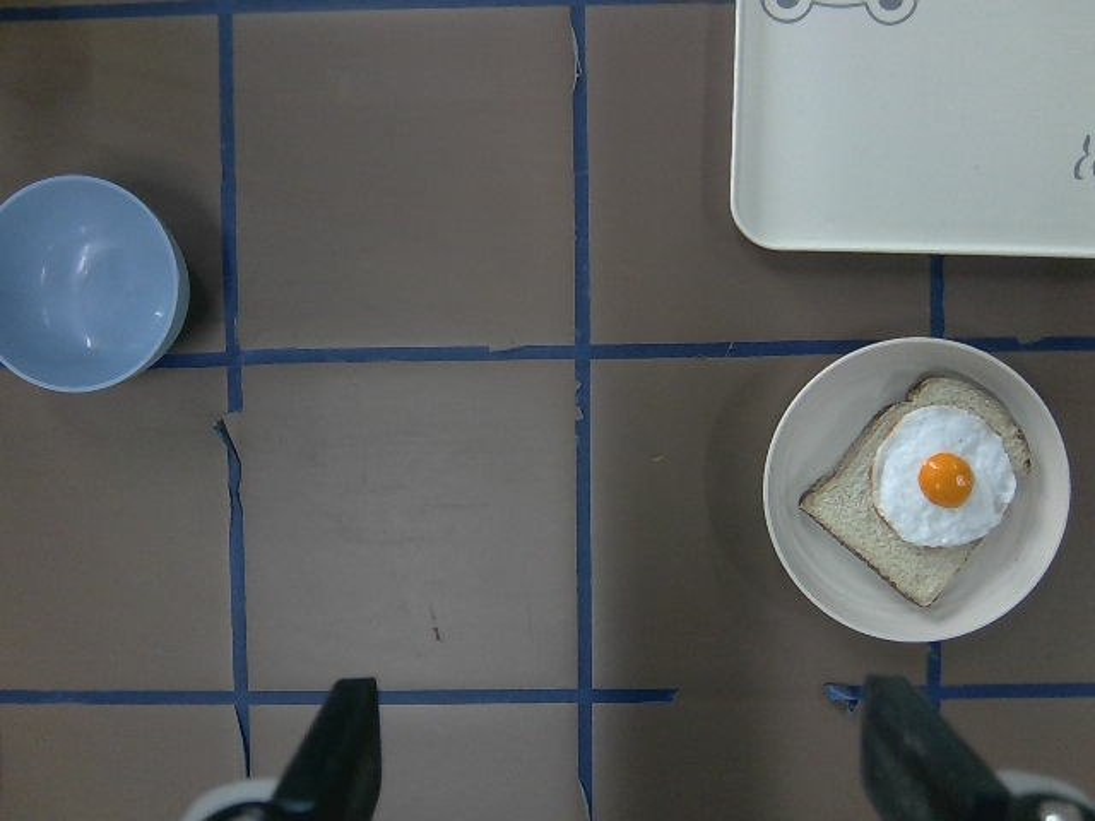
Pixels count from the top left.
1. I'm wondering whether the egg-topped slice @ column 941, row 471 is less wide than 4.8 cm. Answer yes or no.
no
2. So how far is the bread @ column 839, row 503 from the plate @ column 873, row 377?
8.7 cm
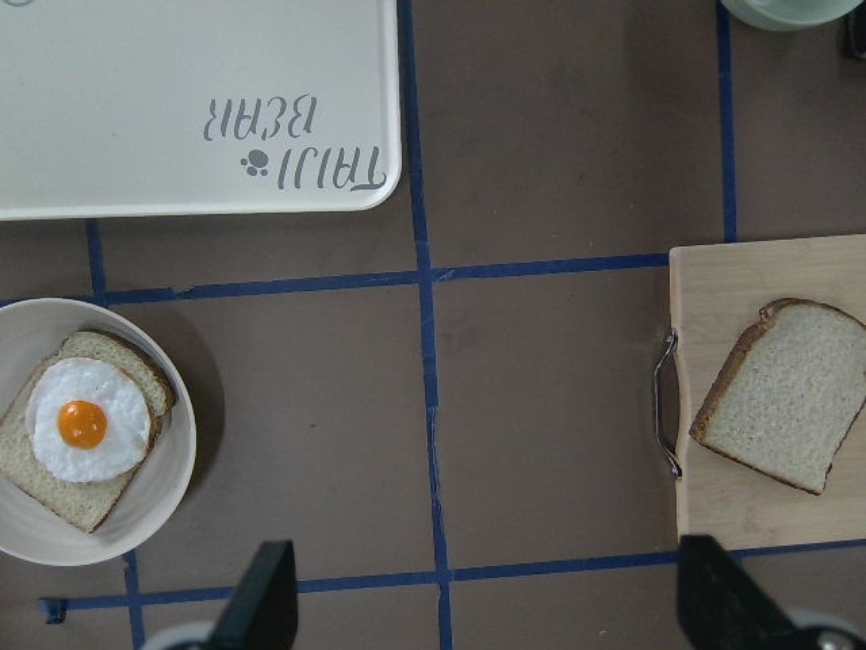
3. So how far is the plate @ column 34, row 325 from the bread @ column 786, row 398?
55.7 cm
